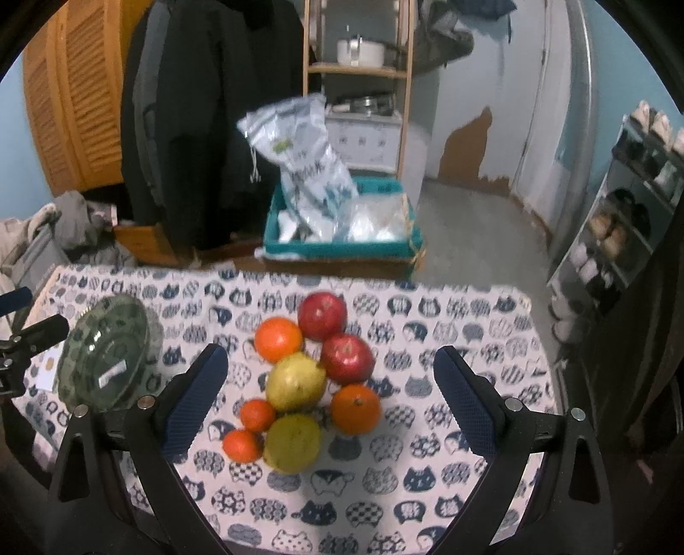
depth of the spot at 381,146
~67.7 cm.
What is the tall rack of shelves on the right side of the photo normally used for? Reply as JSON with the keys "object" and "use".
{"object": "shoe rack", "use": "storing shoes"}
Of the two, the spot at 215,487 and the worktop @ 462,316, which is closest to the camera?
The spot at 215,487.
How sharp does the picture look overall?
Slightly soft and grainy
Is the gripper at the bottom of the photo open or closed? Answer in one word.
Open
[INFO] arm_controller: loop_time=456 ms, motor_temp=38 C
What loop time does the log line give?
456 ms
